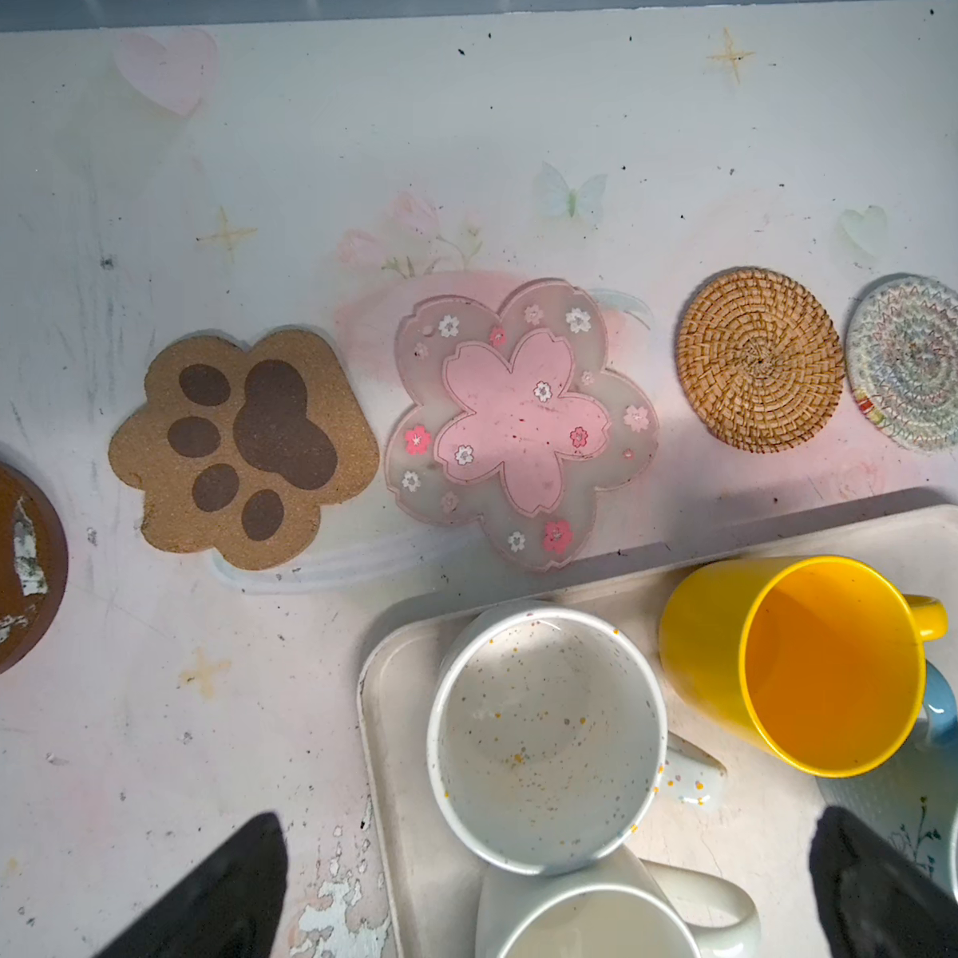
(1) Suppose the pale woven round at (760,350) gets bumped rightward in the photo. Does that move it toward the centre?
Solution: no
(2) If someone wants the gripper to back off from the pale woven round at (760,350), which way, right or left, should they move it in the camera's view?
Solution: left
